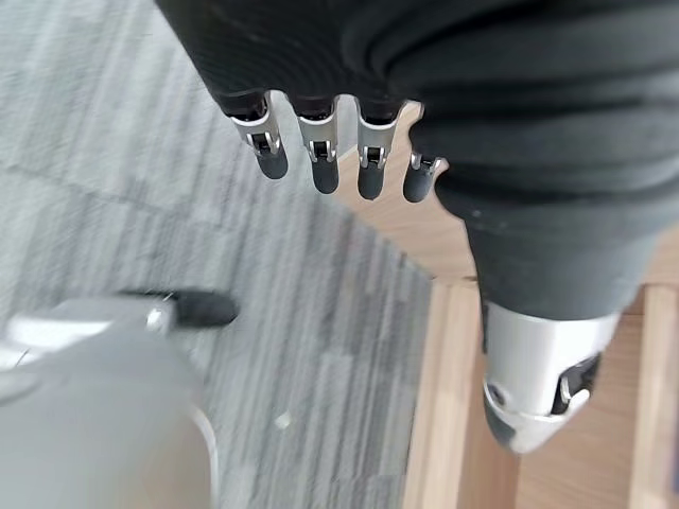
1. From the camera's point of view, is pixel (239, 372) more than 30 cm away? Answer yes or no.
yes
2. Tell me how far into the scene pixel (342, 27) sits, measured from the camera.
Depth: 6.0 cm.
3. which one closer to camera, pixel (33, 427) or pixel (359, 372)?
Pixel (33, 427) is closer to the camera.
4. Is pixel (380, 155) less than 8 cm away from where the picture was taken? Answer yes or no.
no
5. How far is pixel (619, 279) from where the picture was taken?
Somewhere near 6.3 cm.
6. How far is pixel (240, 292) from where the picture was taken?
About 60.4 cm from the camera.
